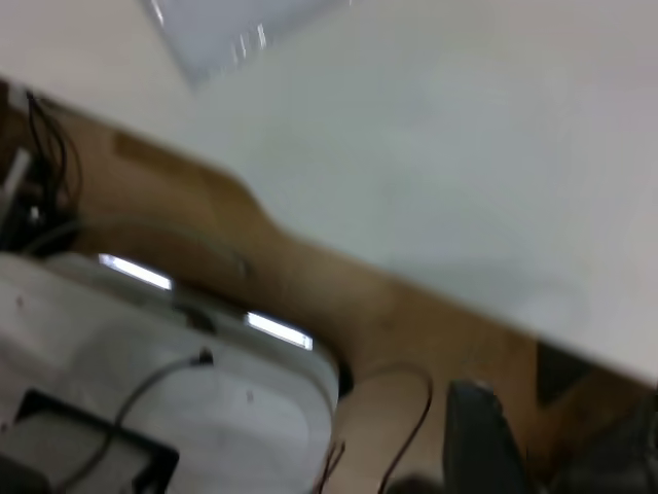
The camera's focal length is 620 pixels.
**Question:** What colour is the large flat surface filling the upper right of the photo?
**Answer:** white

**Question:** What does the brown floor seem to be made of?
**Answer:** wood or wood-look material

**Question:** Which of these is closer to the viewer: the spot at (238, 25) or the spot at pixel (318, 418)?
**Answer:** the spot at (238, 25)

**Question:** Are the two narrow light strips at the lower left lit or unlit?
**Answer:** lit

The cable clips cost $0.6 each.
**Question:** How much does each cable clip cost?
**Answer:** $0.6

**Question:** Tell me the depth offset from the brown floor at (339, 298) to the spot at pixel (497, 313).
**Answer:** -63.5 cm

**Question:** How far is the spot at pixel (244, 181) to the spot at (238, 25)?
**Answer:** 11.5 cm

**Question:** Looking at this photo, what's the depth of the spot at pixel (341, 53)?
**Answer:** 45.9 cm

